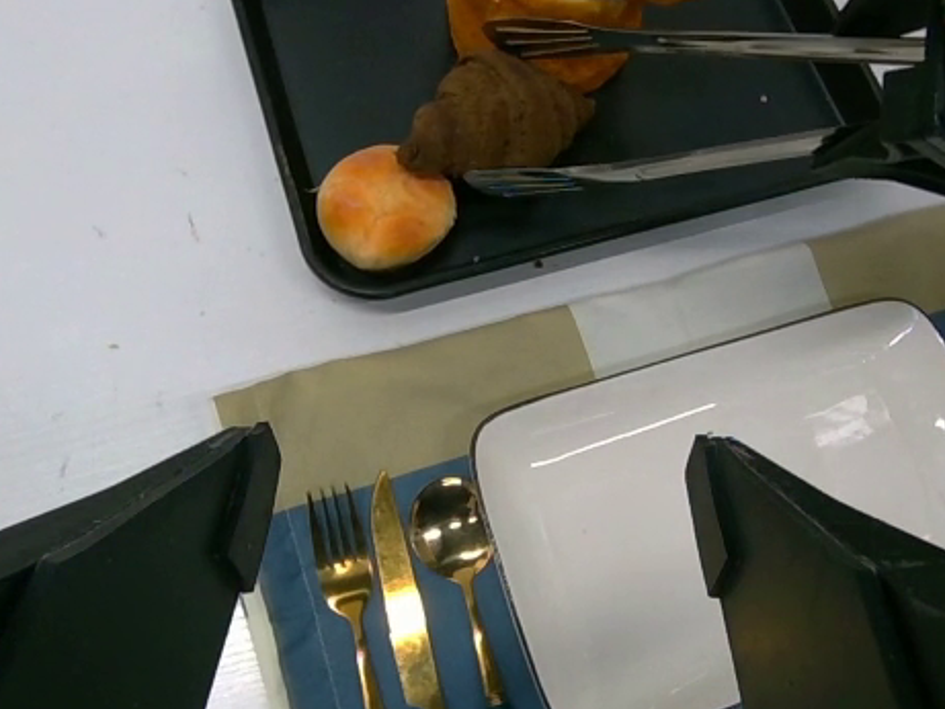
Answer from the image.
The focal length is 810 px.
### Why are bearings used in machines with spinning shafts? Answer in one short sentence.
Bearings support the shaft and reduce friction as it turns.

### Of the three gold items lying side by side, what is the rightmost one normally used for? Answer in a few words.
Scooping up and eating food

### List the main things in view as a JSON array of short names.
["tray", "round bun", "croissant", "orange-brown bread", "tongs", "plate", "fork", "knife", "spoon", "placemat", "table", "black gripper fingers"]

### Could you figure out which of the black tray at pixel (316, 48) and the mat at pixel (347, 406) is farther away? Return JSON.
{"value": "black tray"}

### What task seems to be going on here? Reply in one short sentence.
Tongs seem to be being used to pick up a baked item, perhaps to serve it.

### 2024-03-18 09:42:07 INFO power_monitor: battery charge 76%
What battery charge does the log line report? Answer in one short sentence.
The log line reports a battery charge of 76%.

